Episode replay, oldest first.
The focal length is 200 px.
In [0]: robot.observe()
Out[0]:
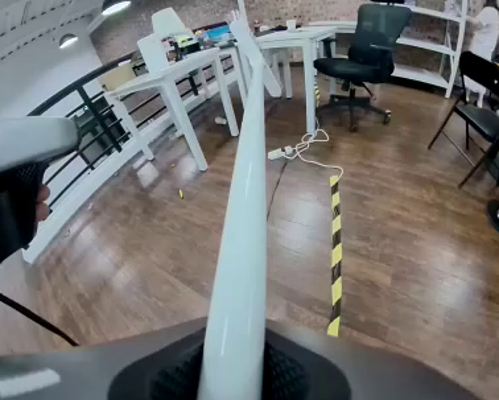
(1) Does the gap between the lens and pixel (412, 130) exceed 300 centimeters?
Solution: no
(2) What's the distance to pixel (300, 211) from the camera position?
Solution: approximately 110 centimeters
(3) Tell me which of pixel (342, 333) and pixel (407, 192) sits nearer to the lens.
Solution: pixel (342, 333)
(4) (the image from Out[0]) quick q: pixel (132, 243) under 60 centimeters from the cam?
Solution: no
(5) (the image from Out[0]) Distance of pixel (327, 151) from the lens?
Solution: approximately 143 centimeters
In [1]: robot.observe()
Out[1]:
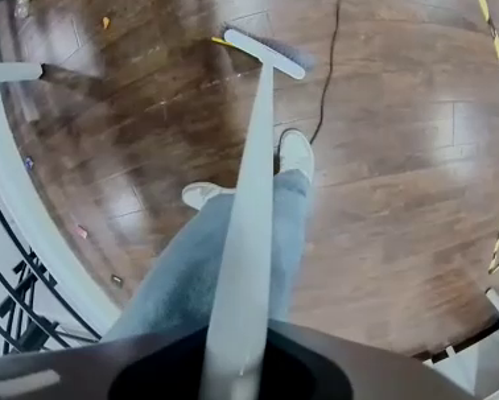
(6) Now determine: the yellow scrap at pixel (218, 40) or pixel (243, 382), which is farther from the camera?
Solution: the yellow scrap at pixel (218, 40)
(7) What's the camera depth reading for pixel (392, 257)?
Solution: approximately 77 centimeters
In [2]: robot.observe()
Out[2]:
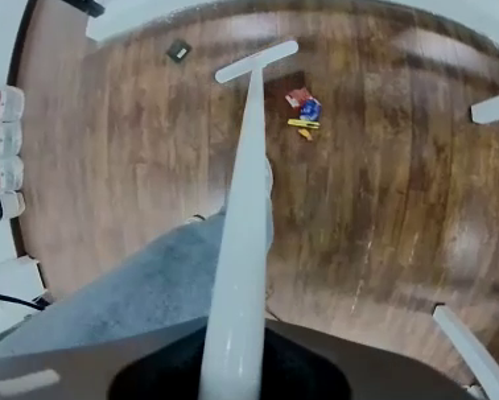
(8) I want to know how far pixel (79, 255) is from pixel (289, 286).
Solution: approximately 120 centimeters
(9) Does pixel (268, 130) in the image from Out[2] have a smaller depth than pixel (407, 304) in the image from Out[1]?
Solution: yes
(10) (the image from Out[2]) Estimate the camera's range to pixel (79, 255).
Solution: approximately 93 centimeters
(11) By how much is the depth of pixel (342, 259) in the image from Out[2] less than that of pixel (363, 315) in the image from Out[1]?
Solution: 32 centimeters
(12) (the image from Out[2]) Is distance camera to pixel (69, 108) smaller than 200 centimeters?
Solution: yes
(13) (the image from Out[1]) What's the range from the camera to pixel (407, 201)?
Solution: approximately 66 centimeters
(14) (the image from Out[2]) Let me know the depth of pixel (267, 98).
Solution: approximately 62 centimeters
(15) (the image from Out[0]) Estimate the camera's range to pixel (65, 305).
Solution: approximately 90 centimeters
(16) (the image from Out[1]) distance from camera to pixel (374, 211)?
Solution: approximately 69 centimeters
